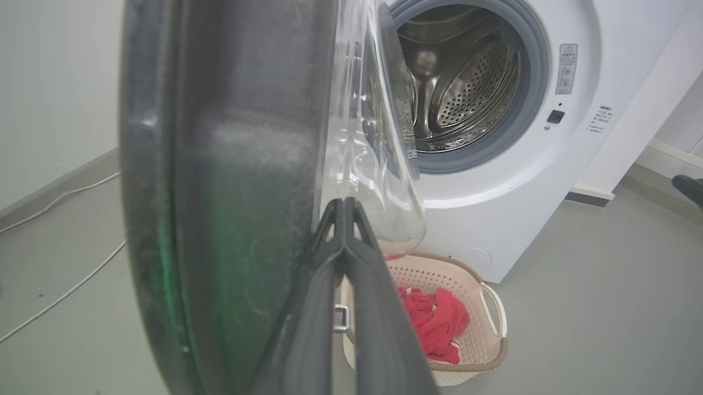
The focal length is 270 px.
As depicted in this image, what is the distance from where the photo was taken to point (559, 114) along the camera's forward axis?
48.2 cm

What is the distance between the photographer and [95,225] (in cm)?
76.6

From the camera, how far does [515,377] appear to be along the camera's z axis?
57.3 centimetres

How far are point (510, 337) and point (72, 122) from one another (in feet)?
4.553

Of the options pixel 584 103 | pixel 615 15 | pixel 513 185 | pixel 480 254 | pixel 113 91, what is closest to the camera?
pixel 615 15

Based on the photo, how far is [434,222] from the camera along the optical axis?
64.3 centimetres

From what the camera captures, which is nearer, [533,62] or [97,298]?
[533,62]

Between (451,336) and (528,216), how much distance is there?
0.313 meters

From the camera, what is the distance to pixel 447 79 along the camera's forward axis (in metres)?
0.827

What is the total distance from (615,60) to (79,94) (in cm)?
132.5

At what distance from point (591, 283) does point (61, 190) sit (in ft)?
5.613

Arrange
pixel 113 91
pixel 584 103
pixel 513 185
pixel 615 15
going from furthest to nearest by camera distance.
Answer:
1. pixel 113 91
2. pixel 513 185
3. pixel 584 103
4. pixel 615 15

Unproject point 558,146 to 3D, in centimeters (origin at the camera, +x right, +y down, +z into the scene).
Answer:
(40.2, -8.7, 50.7)

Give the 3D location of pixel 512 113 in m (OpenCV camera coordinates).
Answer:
(0.315, -0.151, 0.512)

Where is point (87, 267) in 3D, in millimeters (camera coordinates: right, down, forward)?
(-661, 193, 654)

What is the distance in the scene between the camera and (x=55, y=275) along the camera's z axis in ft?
2.053

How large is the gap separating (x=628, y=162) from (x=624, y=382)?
89.2 cm

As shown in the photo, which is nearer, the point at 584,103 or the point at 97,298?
the point at 584,103

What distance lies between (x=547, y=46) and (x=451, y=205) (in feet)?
1.125

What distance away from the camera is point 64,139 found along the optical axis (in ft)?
2.582

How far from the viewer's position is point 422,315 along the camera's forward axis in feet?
1.832

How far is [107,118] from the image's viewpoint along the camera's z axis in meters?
0.910

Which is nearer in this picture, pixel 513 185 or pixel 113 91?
pixel 513 185
